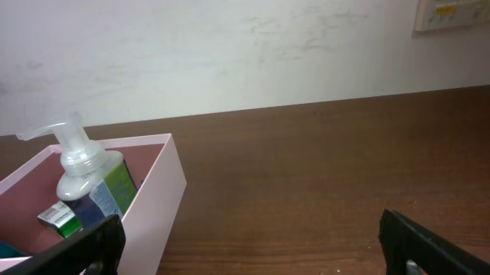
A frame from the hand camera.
Distance, please: fingertips to the bottle. Tell me briefly.
22.3 cm in a straight line.
